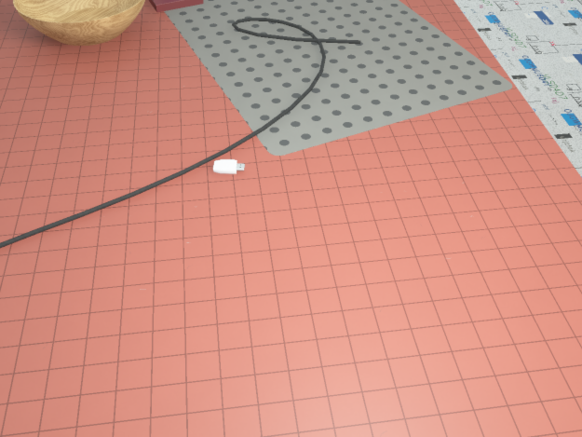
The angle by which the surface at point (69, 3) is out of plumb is 44°.
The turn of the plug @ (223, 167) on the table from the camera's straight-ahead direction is 88°.
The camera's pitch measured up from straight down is 47°.
